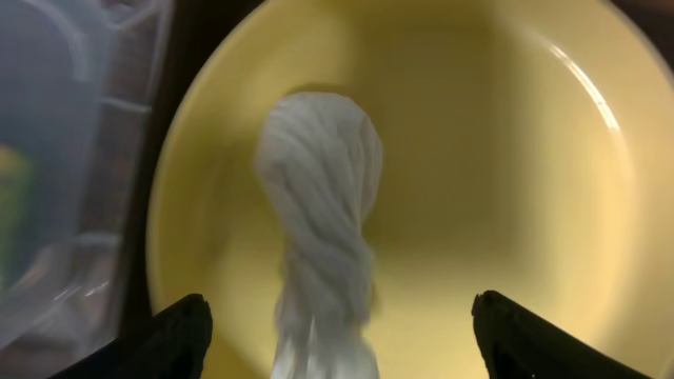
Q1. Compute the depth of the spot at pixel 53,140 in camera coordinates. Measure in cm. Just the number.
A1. 10.9

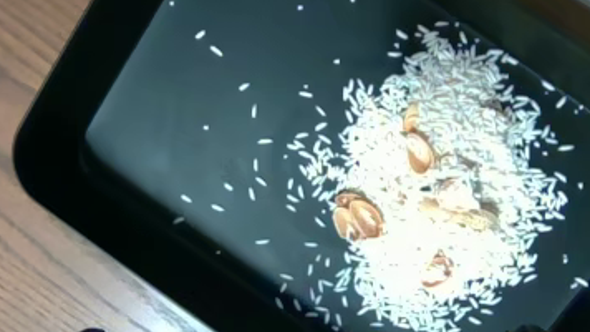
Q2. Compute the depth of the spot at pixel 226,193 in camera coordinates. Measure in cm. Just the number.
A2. 27.7

